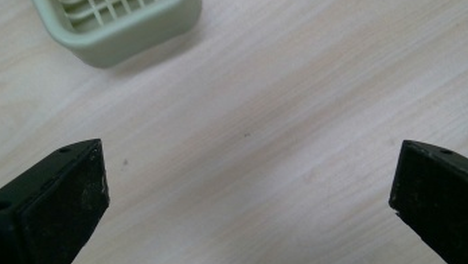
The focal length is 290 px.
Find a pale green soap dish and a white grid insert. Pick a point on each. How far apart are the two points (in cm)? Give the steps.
Pale green soap dish: at (160, 11), depth ≈ 15.1 cm
White grid insert: at (94, 7), depth ≈ 16.7 cm
Offset in the image plane ≈ 4.3 cm
Depth offset = 16.7 − 15.1 = 1.6 cm
Straight-line distance = √(offset in the image plane² + depth offset²) = √(4.3² + 1.6²) = 4.6 cm
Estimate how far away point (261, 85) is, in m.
0.18
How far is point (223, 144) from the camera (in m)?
0.18
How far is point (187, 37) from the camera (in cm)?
18.2
